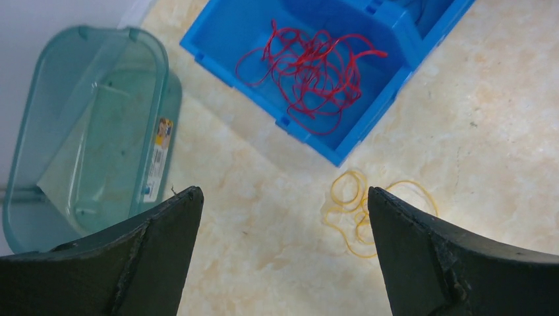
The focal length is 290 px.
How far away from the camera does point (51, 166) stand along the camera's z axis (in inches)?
20.99

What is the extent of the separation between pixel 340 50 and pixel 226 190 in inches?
10.33

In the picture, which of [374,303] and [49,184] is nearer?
[374,303]

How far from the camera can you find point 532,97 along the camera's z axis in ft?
1.097

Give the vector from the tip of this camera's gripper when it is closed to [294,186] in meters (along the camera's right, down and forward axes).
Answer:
(0.014, 0.021, 0.254)

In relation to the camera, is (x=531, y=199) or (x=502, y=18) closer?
(x=531, y=199)

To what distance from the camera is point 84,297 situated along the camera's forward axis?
0.063m

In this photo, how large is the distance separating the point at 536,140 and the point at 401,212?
0.339 m

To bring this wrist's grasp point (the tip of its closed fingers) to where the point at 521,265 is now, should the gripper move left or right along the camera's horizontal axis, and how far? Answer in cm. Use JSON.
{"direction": "right", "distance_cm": 4.4}

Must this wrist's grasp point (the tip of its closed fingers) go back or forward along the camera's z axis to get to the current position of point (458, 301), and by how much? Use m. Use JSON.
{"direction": "back", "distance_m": 0.079}

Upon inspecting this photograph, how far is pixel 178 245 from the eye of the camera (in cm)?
11.6

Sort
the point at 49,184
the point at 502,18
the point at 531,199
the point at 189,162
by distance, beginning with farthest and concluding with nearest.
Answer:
1. the point at 49,184
2. the point at 189,162
3. the point at 502,18
4. the point at 531,199

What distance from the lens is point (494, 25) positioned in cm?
35.3

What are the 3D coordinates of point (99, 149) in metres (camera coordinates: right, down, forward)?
(-0.332, -0.015, 0.506)

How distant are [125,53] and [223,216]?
32.0 cm

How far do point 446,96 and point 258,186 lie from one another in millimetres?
279

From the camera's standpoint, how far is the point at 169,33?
0.491 meters

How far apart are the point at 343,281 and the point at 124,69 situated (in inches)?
19.85

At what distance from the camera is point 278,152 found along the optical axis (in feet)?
1.359

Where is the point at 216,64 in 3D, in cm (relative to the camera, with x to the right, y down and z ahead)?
(-7.8, -10.7, 32.7)

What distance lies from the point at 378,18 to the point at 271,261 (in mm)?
329

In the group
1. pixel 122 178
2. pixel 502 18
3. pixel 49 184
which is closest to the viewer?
pixel 502 18

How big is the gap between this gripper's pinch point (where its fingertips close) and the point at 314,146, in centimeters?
15.7

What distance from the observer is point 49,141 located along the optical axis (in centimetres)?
50.9

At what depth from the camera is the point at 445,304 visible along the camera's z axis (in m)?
0.076

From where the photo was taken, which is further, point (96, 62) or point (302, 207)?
point (96, 62)

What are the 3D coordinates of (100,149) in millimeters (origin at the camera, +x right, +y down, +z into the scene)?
(-329, -15, 505)
